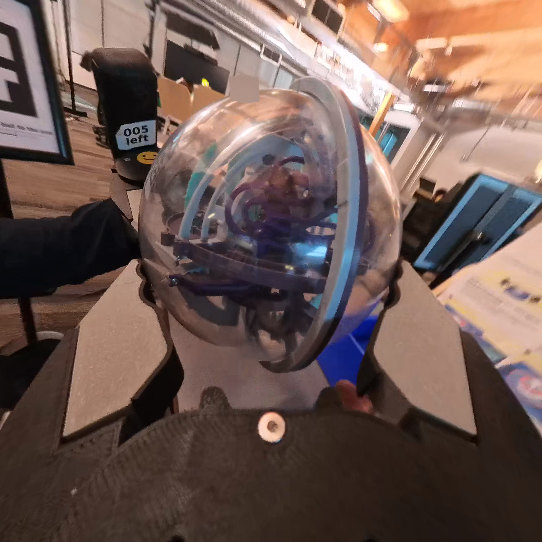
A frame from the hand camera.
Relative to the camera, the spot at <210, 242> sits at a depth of 9.8 centimetres.
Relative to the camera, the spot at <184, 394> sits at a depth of 28.0 centimetres.
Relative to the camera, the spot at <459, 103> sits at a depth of 482.5 centimetres.
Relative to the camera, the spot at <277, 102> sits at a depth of 10.3 centimetres.
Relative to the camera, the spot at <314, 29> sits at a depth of 387.6 centimetres.
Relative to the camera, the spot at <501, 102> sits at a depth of 422.3 centimetres.
